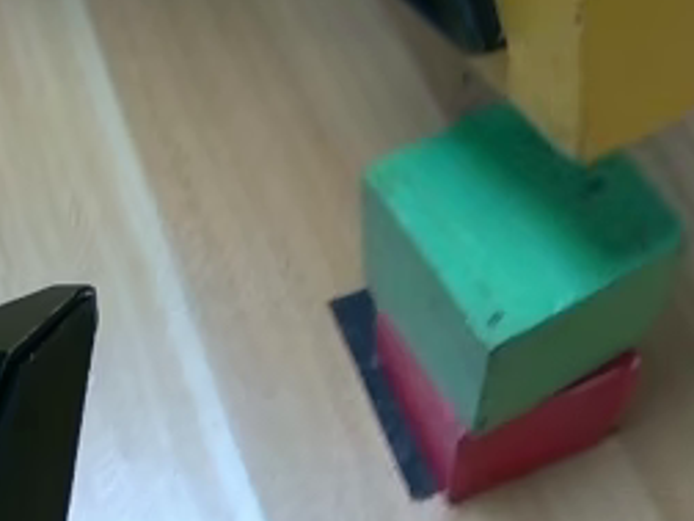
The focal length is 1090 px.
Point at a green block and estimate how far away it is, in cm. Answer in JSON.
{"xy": [521, 263], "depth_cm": 18.0}
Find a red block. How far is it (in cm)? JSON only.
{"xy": [472, 461], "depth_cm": 21.7}
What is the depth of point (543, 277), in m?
0.178
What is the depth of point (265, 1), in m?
0.312
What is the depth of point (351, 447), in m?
0.243
